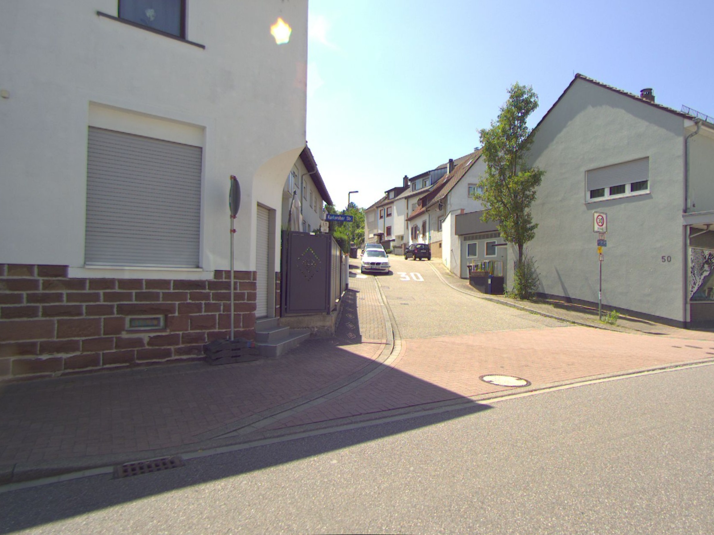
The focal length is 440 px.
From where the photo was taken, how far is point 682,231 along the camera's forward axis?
1452 centimetres

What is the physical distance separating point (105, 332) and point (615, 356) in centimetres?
895

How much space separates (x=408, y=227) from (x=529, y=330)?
40663 millimetres

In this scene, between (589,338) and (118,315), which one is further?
(589,338)

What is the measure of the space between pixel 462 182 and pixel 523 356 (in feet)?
108

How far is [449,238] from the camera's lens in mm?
27690

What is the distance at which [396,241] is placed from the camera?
65.1 m

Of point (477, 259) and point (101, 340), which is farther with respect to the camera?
point (477, 259)

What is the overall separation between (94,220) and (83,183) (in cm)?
54

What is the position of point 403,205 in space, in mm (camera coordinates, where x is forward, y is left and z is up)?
(62764, -6656, 8490)

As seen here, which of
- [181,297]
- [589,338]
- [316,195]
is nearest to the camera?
[181,297]

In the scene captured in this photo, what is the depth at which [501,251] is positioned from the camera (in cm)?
2394

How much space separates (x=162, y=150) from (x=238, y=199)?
1412mm

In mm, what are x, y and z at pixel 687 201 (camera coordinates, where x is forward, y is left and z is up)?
(14839, -11310, 2160)

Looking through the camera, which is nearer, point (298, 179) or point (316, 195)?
point (298, 179)

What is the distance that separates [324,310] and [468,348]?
3292 mm

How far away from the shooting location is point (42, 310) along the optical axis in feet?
20.3

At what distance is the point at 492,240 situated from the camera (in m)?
24.6

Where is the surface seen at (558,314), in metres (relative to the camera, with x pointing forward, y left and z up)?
(13.97, -6.48, -1.45)

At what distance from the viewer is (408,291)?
1799 centimetres

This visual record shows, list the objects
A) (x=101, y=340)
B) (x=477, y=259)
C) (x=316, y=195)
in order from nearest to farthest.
(x=101, y=340)
(x=477, y=259)
(x=316, y=195)

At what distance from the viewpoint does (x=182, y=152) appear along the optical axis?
24.7ft

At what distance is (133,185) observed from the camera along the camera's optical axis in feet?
23.2
